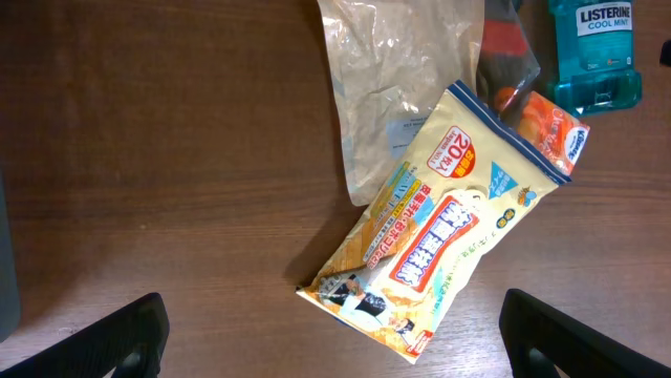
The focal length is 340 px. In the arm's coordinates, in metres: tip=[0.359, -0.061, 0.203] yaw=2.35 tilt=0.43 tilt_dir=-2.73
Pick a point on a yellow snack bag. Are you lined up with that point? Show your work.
Yellow snack bag: pixel (472, 179)
Going straight down, the gripper lands at: (296, 214)
Error right in the image ≈ 0.138 m
Error up in the image ≈ 0.033 m
Image right, in the arm's axes = (cos(yaw), sin(yaw)) = (cos(2.35), sin(2.35)) = (-0.703, 0.711)
Image up, in the arm's axes = (-sin(yaw), cos(yaw)) = (-0.711, -0.703)
Move = error right × image right + error up × image up = 0.138 × (-0.703, 0.711) + 0.033 × (-0.711, -0.703) = (-0.120, 0.075) m
Target = tip + move = (0.359, -0.061) + (-0.120, 0.075) = (0.239, 0.014) m
Distance to move = √((-0.120)² + 0.075²) = 0.142 m
Lined up (within 0.02 m)? 0.142 ≥ 0.02, so no
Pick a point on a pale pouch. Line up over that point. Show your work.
Pale pouch: pixel (402, 42)
Going straight down, the gripper lands at: (296, 214)
Error right in the image ≈ 0.087 m
Error up in the image ≈ 0.148 m
Image right, in the arm's axes = (cos(yaw), sin(yaw)) = (cos(2.35), sin(2.35)) = (-0.703, 0.711)
Image up, in the arm's axes = (-sin(yaw), cos(yaw)) = (-0.711, -0.703)
Move = error right × image right + error up × image up = 0.087 × (-0.703, 0.711) + 0.148 × (-0.711, -0.703) = (-0.166, -0.042) m
Target = tip + move = (0.359, -0.061) + (-0.166, -0.042) = (0.193, -0.103) m
Distance to move = √((-0.166)² + (-0.042)²) = 0.171 m
Lined up to begin with (within 0.02 m)? 0.171 ≥ 0.02, so no
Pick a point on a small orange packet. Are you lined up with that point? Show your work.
Small orange packet: pixel (550, 129)
Going straight down, the gripper lands at: (296, 214)
Error right in the image ≈ 0.231 m
Error up in the image ≈ 0.079 m
Image right, in the arm's axes = (cos(yaw), sin(yaw)) = (cos(2.35), sin(2.35)) = (-0.703, 0.711)
Image up, in the arm's axes = (-sin(yaw), cos(yaw)) = (-0.711, -0.703)
Move = error right × image right + error up × image up = 0.231 × (-0.703, 0.711) + 0.079 × (-0.711, -0.703) = (-0.219, 0.109) m
Target = tip + move = (0.359, -0.061) + (-0.219, 0.109) = (0.140, 0.048) m
Distance to move = √((-0.219)² + 0.109²) = 0.245 m
Lined up (within 0.02 m)? 0.245 ≥ 0.02, so no
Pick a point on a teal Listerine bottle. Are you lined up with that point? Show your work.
Teal Listerine bottle: pixel (598, 88)
Going straight down, the gripper lands at: (296, 214)
Error right in the image ≈ 0.274 m
Error up in the image ≈ 0.117 m
Image right, in the arm's axes = (cos(yaw), sin(yaw)) = (cos(2.35), sin(2.35)) = (-0.703, 0.711)
Image up, in the arm's axes = (-sin(yaw), cos(yaw)) = (-0.711, -0.703)
Move = error right × image right + error up × image up = 0.274 × (-0.703, 0.711) + 0.117 × (-0.711, -0.703) = (-0.276, 0.113) m
Target = tip + move = (0.359, -0.061) + (-0.276, 0.113) = (0.083, 0.052) m
Distance to move = √((-0.276)² + 0.113²) = 0.298 m
Lined up (within 0.02 m)? 0.298 ≥ 0.02, so no
